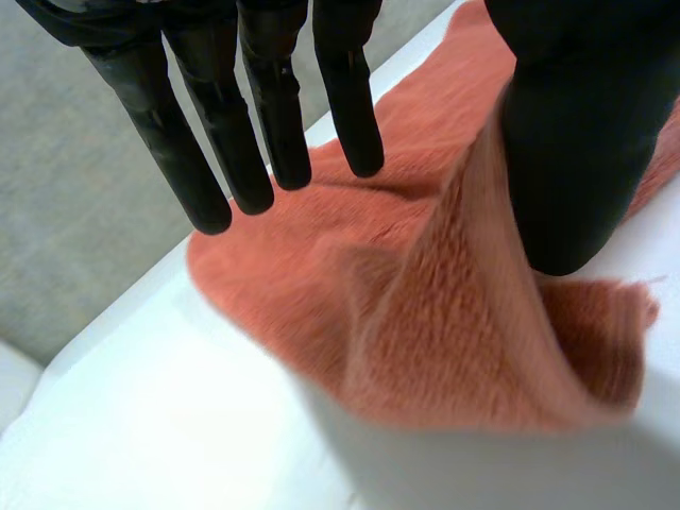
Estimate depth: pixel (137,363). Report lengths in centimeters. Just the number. 36.1
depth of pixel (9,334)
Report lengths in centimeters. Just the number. 60.7
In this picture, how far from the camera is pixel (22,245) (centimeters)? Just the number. 58.9
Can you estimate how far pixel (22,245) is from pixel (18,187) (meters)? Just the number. 0.083
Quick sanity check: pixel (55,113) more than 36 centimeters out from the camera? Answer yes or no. Yes
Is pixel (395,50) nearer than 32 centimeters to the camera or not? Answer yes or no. No
